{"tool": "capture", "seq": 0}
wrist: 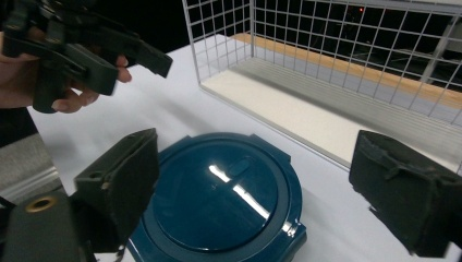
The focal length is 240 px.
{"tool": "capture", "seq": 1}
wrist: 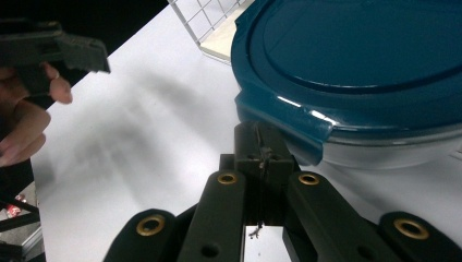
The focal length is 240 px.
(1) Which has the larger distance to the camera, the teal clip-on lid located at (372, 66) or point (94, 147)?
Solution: point (94, 147)
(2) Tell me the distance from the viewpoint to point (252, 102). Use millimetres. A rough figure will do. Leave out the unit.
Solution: 107
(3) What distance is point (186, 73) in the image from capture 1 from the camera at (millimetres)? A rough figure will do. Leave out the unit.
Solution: 299
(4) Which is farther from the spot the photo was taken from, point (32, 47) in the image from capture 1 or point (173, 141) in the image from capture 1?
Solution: point (173, 141) in the image from capture 1
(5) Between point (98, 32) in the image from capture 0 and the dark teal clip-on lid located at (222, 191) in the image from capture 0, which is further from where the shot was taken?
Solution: point (98, 32) in the image from capture 0
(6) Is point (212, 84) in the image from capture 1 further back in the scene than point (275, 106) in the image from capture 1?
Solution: yes
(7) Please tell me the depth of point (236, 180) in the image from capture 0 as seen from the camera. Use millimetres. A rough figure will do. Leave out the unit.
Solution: 209
